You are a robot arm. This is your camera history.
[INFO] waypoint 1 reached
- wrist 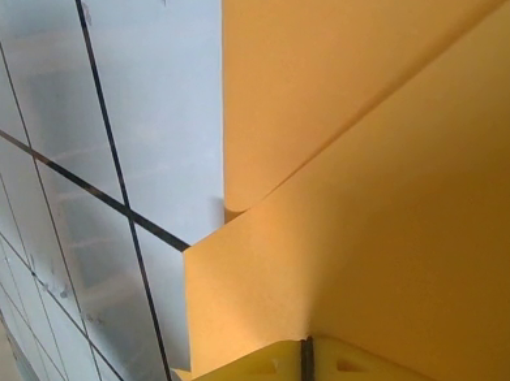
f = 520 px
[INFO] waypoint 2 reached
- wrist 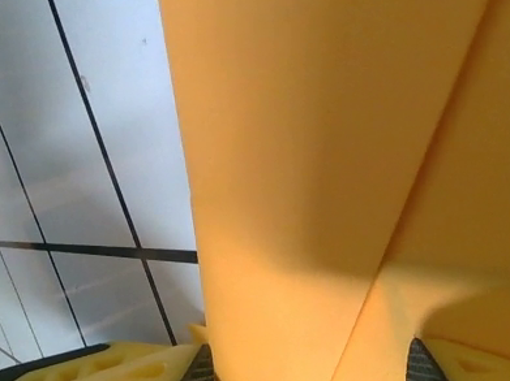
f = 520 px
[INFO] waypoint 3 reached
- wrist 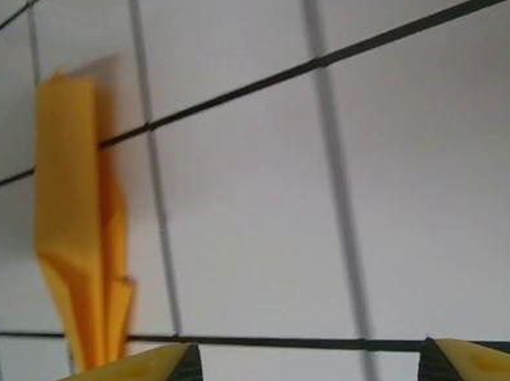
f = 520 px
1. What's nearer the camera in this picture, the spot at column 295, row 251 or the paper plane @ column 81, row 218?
the spot at column 295, row 251
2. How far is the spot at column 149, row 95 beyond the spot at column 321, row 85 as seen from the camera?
roughly 6.5 cm
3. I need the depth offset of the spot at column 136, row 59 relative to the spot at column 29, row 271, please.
roughly -8.3 cm
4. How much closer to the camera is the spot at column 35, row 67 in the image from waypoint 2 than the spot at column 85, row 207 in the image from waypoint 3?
8.6 cm
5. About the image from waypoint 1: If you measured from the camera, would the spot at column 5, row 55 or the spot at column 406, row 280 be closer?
the spot at column 406, row 280
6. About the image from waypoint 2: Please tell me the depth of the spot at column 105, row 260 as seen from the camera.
roughly 19.9 cm
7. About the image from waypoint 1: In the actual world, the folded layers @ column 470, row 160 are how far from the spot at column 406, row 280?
roughly 2.1 cm
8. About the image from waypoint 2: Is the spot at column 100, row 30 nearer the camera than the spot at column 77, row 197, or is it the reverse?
the spot at column 100, row 30
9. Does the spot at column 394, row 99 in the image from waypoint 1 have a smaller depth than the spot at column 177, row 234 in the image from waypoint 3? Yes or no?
yes
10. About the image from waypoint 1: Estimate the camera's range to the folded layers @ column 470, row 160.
roughly 5.6 cm
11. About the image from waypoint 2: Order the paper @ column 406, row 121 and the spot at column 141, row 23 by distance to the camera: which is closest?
the paper @ column 406, row 121
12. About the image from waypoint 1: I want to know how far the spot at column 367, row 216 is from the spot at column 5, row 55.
roughly 18.9 cm
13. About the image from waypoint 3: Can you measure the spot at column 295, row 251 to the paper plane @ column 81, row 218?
roughly 13.2 cm
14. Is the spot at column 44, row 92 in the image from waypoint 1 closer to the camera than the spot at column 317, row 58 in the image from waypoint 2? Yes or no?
no
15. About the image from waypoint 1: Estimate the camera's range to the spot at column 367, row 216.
roughly 7.2 cm
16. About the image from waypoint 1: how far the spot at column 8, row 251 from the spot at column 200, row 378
roughly 37.8 cm
